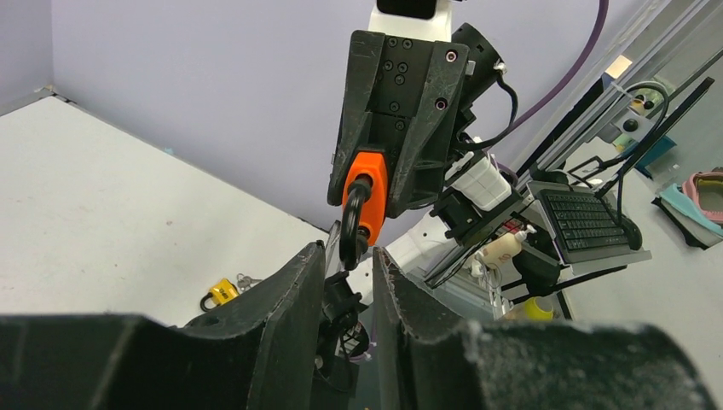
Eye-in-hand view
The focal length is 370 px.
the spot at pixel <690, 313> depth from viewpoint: 1952 millimeters.
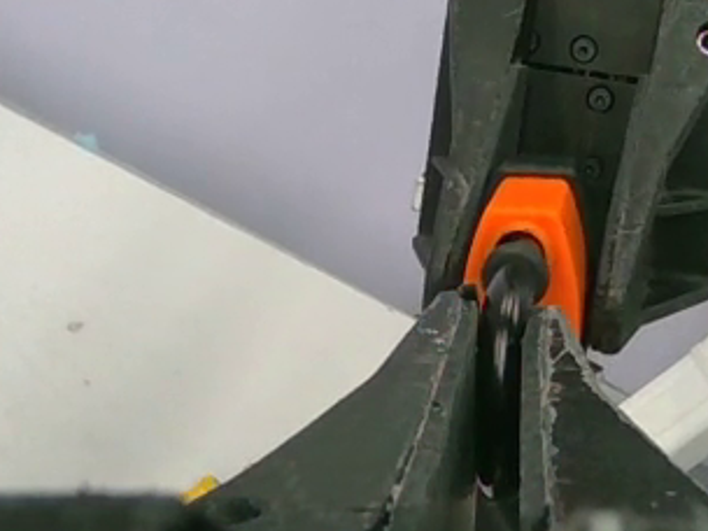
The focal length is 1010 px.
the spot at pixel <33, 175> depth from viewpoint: 923 millimeters.
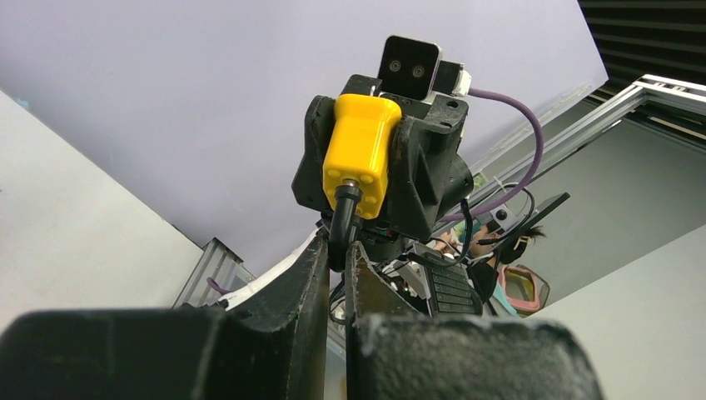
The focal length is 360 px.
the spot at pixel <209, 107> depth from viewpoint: 715 millimeters.
